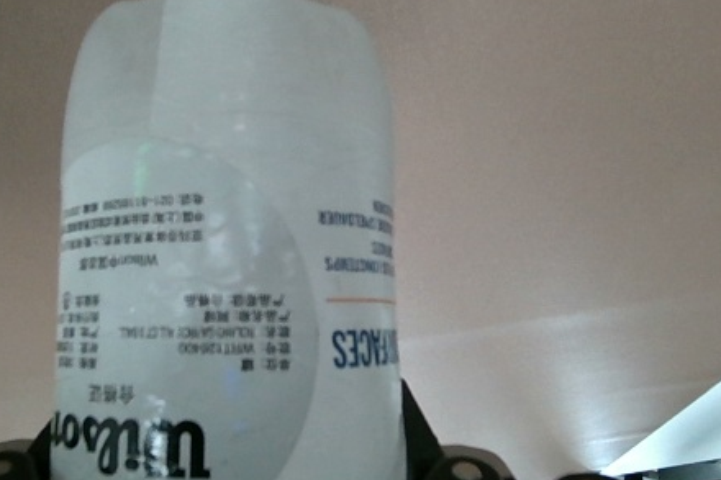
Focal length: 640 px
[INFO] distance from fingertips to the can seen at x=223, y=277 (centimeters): 7.8
